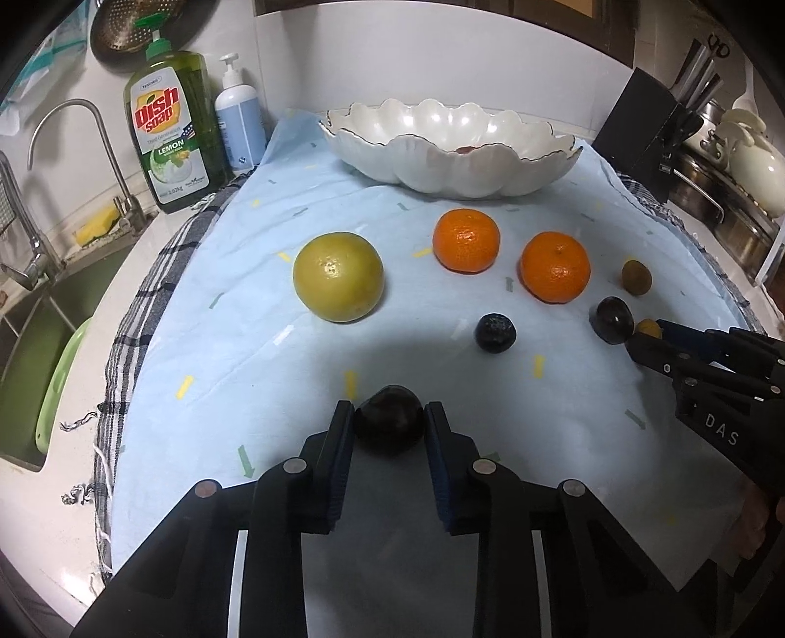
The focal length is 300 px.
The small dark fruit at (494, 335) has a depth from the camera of fifteen centimetres.
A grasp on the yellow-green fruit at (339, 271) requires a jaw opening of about five centimetres.
